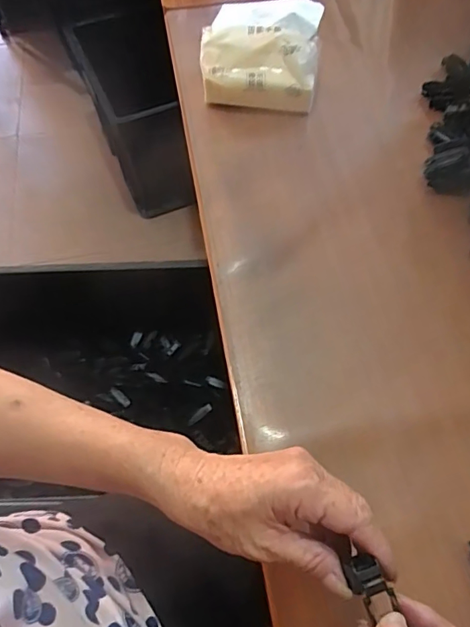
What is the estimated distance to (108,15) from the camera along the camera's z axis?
131.7cm

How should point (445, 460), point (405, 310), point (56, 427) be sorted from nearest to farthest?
point (56, 427) < point (445, 460) < point (405, 310)

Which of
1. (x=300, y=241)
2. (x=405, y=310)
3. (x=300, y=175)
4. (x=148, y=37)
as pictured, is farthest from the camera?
(x=148, y=37)

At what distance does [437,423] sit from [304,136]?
1.264ft

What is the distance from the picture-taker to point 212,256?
0.496m

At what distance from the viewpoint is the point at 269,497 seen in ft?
0.860

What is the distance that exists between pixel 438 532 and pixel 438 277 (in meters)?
0.246

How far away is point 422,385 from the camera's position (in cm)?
41.6

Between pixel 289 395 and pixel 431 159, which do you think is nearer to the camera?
pixel 289 395

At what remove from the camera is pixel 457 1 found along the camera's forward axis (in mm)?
746

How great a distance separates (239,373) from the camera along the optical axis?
16.89 inches

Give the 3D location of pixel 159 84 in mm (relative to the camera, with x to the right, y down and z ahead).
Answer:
(-212, -650, 1389)

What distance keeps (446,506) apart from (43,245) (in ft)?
4.299

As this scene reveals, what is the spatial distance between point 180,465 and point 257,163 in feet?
1.276

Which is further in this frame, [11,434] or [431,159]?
[431,159]

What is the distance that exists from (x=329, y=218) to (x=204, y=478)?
0.335 metres

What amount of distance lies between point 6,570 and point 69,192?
4.294 feet

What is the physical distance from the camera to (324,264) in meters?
0.491

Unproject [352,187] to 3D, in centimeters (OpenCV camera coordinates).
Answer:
(13.6, -14.5, 54.6)

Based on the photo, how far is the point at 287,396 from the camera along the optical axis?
41.8 centimetres

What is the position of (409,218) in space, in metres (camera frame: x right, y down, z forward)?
(0.193, -0.103, 0.517)

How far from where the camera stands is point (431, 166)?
0.541 m

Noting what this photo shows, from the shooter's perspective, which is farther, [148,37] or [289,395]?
[148,37]
